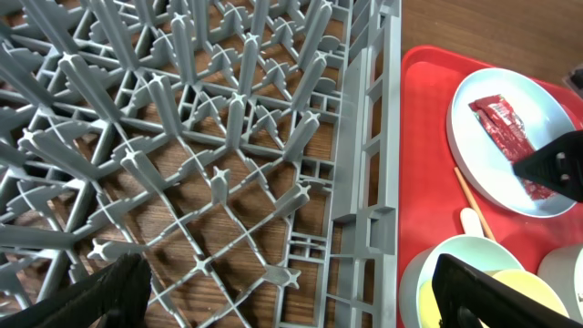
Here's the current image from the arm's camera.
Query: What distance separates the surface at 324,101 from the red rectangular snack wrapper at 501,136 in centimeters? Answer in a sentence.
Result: It's about 21.9 centimetres.
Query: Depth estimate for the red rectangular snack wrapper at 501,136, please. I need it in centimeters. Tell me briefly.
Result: About 34.4 centimetres from the camera.
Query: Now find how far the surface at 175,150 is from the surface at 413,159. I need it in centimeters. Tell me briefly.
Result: Roughly 24.3 centimetres.
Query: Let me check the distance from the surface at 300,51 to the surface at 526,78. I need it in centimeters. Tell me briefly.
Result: About 29.1 centimetres, straight-line.
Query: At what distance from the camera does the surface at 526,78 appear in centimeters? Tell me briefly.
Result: Around 36.8 centimetres.
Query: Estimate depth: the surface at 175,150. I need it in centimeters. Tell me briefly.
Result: About 26.7 centimetres.
